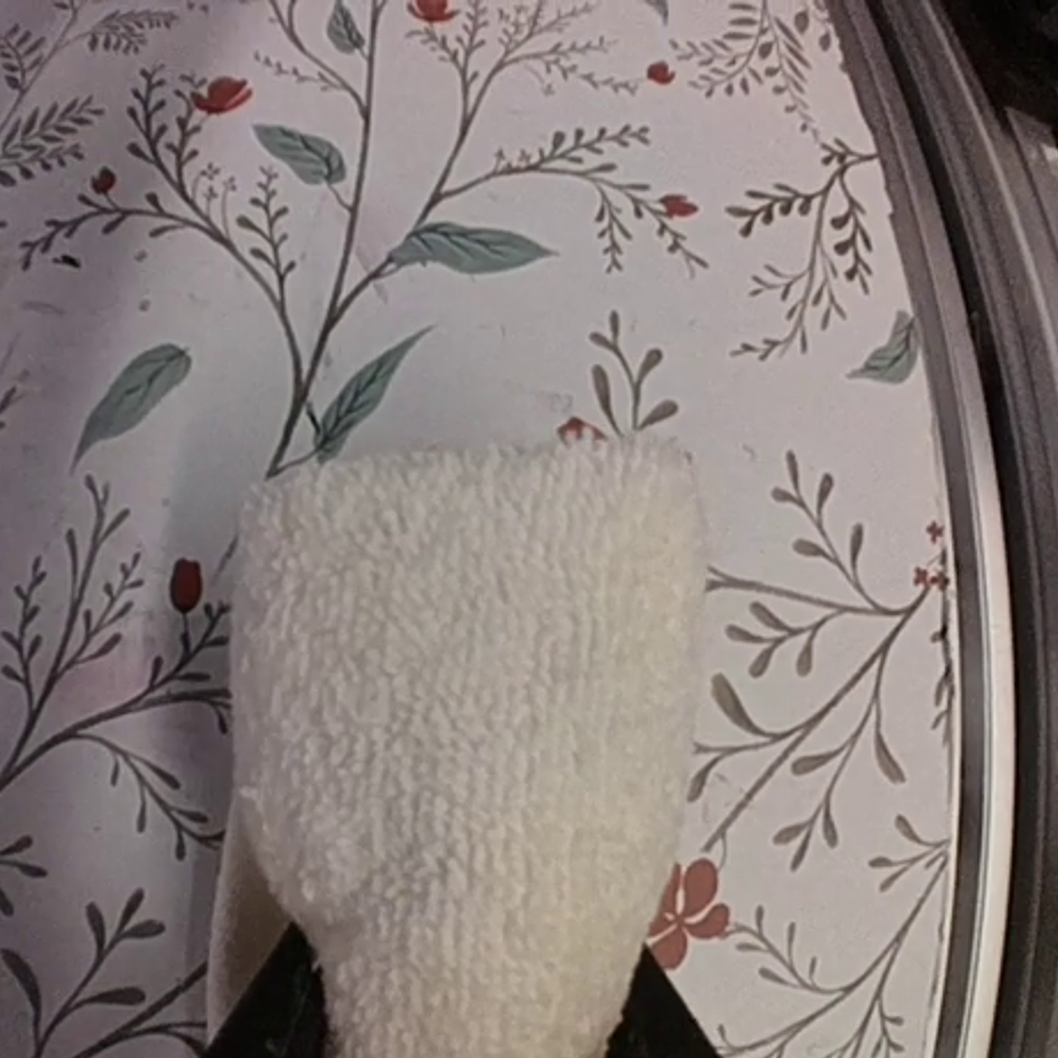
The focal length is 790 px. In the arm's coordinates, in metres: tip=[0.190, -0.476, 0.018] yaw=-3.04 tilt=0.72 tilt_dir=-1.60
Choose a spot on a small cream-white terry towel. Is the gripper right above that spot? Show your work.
Small cream-white terry towel: at (469, 635)
Where the gripper would land: (461, 939)
Gap right in the picture ≈ -0.003 m
Gap up in the picture ≈ 0.037 m
Picture right, in the arm's axes = (cos(yaw), sin(yaw)) = (cos(-3.04), sin(-3.04)) = (-0.995, -0.101)
Picture up, in the arm's axes = (-sin(yaw), cos(yaw)) = (0.101, -0.995)
Move = gap right * picture right + gap up * picture up = -0.003 * (-0.995, -0.101) + 0.037 * (0.101, -0.995) = (0.007, -0.037) m
New position = tip + move = (0.190, -0.476) + (0.007, -0.037) = (0.197, -0.513) m
Distance to move = sqrt(0.007^2 + (-0.037)^2) = 0.038 m
Lined up (within 0.02 m)? 0.038 >= 0.02, so no
